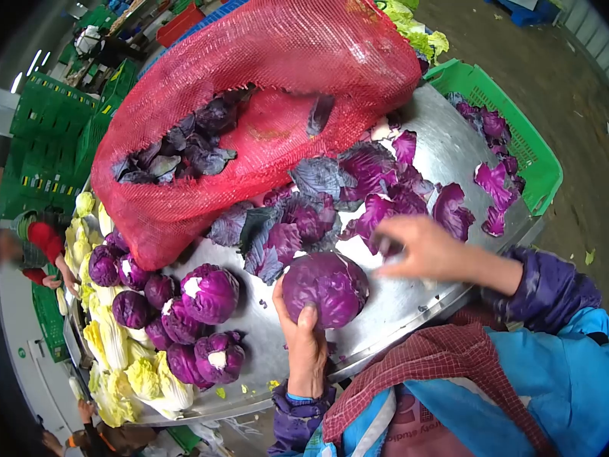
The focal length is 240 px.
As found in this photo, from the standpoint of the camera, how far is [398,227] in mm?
260

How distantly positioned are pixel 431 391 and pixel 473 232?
0.314 metres

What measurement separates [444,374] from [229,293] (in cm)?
37.3

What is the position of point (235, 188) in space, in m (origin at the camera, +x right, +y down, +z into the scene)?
(-0.127, -0.074, 0.414)

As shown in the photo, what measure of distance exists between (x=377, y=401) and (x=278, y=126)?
51.8cm

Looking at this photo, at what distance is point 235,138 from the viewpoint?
1.684ft

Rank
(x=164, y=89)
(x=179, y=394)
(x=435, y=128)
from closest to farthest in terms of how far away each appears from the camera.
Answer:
(x=164, y=89) → (x=435, y=128) → (x=179, y=394)

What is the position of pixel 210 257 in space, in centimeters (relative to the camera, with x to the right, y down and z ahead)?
(-21.6, 6.6, 50.7)

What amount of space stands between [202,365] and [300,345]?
0.267 m

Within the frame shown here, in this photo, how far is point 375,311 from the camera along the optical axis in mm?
398

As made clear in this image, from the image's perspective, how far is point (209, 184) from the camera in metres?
0.407

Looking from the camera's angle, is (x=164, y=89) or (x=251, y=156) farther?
(x=251, y=156)

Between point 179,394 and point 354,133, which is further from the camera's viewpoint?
point 179,394

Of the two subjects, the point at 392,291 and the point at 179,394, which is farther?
the point at 179,394

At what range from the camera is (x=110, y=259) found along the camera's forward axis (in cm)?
46.1

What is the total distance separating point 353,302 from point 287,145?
1.144 ft

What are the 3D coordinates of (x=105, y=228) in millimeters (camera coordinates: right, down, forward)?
(-667, -6, 575)

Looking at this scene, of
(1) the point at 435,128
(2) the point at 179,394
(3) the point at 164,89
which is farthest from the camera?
(2) the point at 179,394

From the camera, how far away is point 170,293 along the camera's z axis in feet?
1.595

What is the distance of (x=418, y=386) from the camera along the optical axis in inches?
6.83

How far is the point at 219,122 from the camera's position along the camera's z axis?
1.545ft

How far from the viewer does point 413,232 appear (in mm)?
246

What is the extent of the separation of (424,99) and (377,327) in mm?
477
